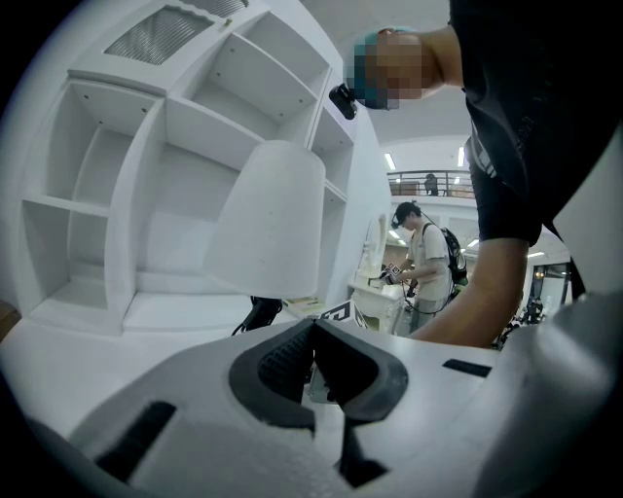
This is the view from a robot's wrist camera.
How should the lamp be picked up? Grip it by its dark base or stem rather than the shade, keeping it upright and minding the cord.
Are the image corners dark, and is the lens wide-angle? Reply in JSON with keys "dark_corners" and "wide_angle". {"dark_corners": true, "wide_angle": true}
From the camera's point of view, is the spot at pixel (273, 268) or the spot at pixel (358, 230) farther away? spot at pixel (358, 230)
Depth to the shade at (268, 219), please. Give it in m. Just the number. 0.137
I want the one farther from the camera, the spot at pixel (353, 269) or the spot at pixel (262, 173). spot at pixel (353, 269)
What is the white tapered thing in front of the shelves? It is a lampshade on a table lamp.
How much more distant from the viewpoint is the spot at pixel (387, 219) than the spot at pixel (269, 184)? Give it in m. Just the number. 1.871
